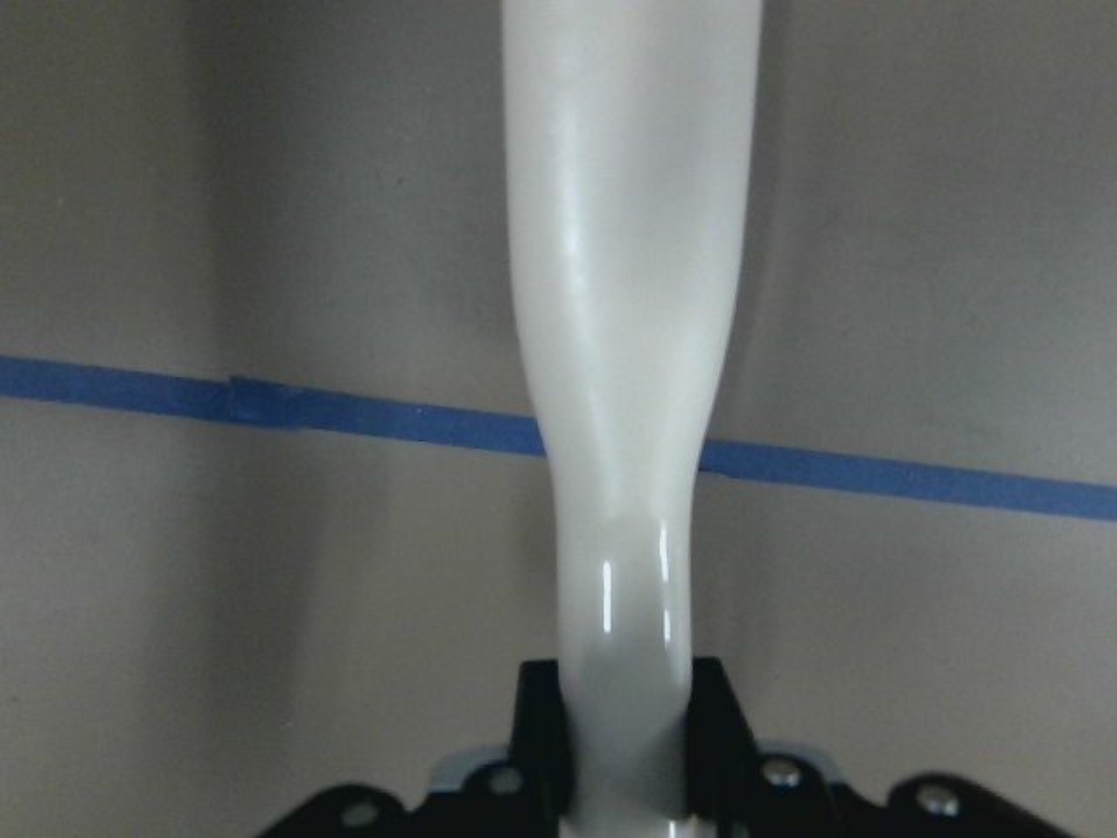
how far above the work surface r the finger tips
53 millimeters.
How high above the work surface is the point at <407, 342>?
0 millimeters.
